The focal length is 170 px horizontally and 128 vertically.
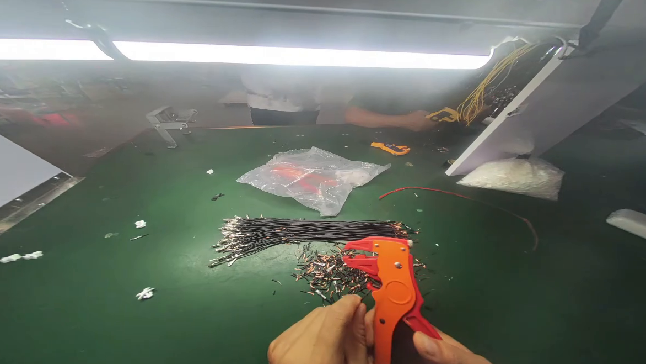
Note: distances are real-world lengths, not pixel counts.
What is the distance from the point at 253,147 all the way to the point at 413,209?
0.54m

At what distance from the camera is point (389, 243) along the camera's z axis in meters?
0.18

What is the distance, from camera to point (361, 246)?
0.19 m

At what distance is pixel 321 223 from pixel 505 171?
0.45 m

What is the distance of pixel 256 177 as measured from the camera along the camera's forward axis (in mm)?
384

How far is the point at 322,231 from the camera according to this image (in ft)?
1.05

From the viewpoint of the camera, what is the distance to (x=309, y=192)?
37.2cm

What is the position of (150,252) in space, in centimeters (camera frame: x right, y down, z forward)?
(-28.9, 15.6, 28.6)

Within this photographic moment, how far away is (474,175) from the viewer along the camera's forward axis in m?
0.45

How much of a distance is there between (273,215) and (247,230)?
2.39 inches

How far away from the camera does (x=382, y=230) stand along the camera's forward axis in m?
0.32

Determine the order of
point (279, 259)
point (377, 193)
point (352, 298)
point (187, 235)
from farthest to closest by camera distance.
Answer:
point (377, 193)
point (187, 235)
point (279, 259)
point (352, 298)

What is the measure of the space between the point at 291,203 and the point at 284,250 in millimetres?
133

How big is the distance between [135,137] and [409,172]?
989 mm

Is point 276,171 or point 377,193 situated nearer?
point 276,171

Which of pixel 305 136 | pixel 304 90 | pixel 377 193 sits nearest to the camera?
pixel 377 193

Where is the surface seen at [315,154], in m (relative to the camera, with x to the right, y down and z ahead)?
(-0.024, -0.113, 0.542)

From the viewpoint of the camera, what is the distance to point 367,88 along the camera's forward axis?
2.395 feet

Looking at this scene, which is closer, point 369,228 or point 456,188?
point 369,228

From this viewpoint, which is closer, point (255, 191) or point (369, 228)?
point (369, 228)

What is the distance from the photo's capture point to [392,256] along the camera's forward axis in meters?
0.18

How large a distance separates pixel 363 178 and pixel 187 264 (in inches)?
15.88

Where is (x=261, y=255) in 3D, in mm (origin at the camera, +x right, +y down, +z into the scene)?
(-101, 162, 285)
